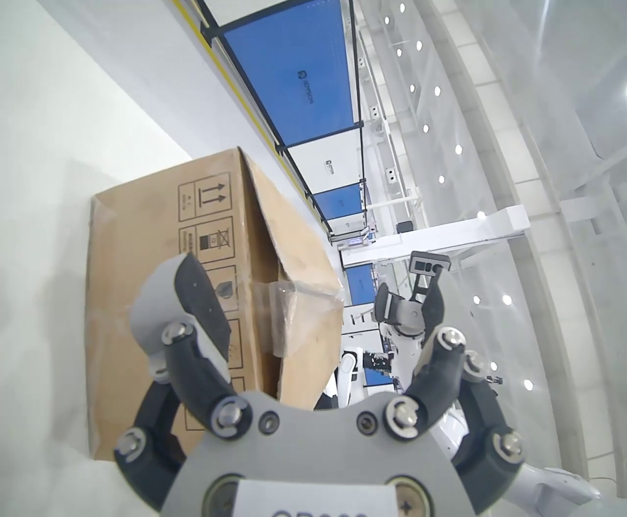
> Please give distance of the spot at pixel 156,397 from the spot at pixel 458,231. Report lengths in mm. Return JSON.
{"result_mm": 7022}
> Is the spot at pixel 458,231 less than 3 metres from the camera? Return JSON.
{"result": false}
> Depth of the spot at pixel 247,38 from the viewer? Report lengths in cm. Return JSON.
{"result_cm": 180.3}
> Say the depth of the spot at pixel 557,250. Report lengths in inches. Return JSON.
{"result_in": 186.6}
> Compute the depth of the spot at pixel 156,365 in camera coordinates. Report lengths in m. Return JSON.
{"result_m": 0.075}
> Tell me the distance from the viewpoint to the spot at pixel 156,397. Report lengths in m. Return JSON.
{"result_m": 0.074}
